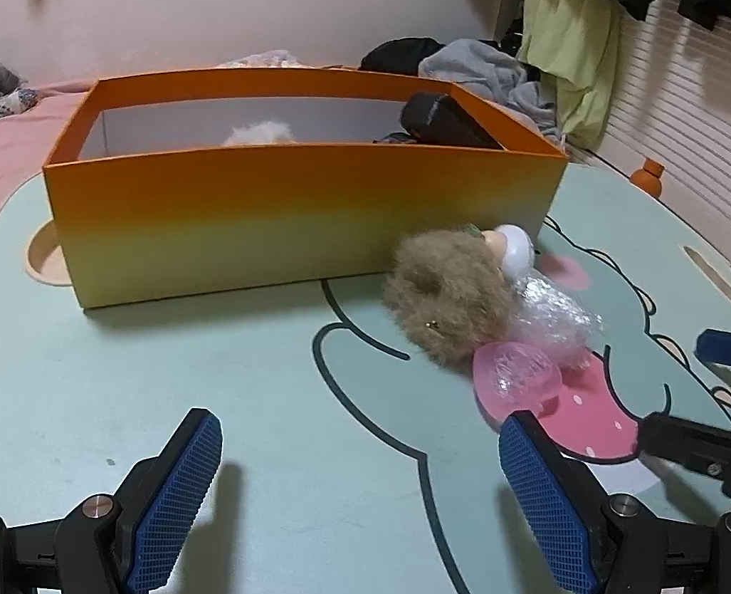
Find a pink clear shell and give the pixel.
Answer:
(516, 376)

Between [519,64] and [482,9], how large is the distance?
0.358 m

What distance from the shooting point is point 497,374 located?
6.12 inches

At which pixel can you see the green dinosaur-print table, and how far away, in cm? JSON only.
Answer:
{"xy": [75, 394], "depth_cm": 13.3}

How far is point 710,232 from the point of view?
0.706 metres

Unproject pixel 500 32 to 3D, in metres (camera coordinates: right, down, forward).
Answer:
(0.487, -0.949, 1.315)

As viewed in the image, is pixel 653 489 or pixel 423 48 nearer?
pixel 653 489

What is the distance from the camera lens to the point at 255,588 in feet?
0.324

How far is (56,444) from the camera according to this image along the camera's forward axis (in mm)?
116

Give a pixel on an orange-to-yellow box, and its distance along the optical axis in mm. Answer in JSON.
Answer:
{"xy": [288, 209], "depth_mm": 167}

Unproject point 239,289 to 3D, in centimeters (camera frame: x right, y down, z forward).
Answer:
(-5.6, -0.3, 18.8)

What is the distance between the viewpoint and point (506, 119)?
24.5 cm

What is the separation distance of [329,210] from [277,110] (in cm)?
12.5

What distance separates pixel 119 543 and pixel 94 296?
12.7 cm

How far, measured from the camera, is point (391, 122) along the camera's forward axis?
0.291m

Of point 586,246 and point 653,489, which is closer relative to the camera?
point 653,489

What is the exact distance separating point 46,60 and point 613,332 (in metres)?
1.590

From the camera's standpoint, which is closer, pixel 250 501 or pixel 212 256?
pixel 250 501

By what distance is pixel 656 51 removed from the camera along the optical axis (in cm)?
74.6

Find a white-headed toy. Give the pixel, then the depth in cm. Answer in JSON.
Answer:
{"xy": [514, 245], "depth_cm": 18.8}

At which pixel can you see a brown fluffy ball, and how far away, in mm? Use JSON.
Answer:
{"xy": [448, 297], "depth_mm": 162}

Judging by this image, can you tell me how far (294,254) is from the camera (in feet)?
0.604

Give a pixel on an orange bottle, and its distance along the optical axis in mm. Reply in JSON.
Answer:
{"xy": [649, 176], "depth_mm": 698}
